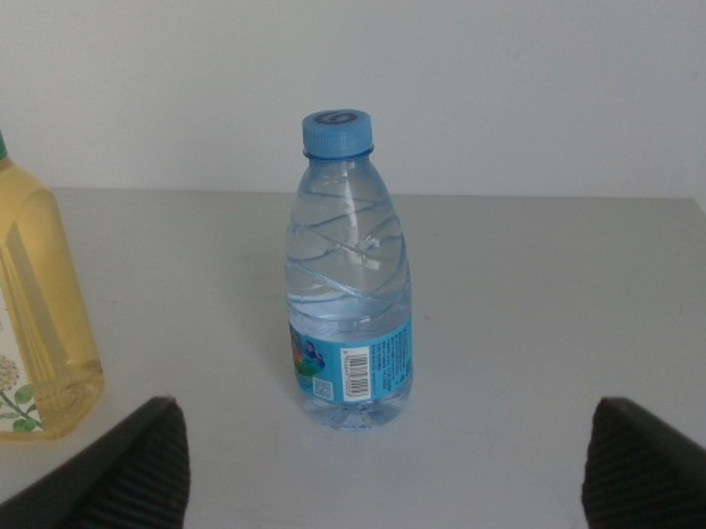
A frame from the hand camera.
Q: Who's closer to the camera, the spot at pixel (72, 275) or the spot at pixel (415, 338)?
A: The nearer one is the spot at pixel (72, 275).
Q: What's the z-distance of the spot at pixel (8, 425) from the camera (mm)?
A: Around 345 mm.
Q: The spot at pixel (377, 429) is how far from the camera (mm)?
A: Maybe 357 mm.
Q: What's the range from the camera to the spot at pixel (88, 137) (mm)?
A: Approximately 648 mm.
Q: What's the depth of the spot at pixel (83, 232) in this frame (mm)?
A: About 607 mm from the camera.
Q: How far is the spot at pixel (516, 184) from where the picture was taken (mm)?
A: 629 mm from the camera.
